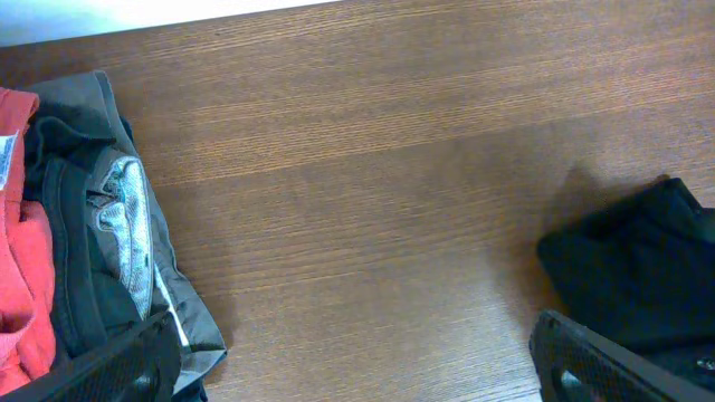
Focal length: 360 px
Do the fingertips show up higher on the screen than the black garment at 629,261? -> no
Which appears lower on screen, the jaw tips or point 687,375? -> point 687,375
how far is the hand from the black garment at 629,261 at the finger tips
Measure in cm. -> 33.4
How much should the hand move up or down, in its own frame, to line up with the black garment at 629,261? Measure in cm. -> 11.8 down
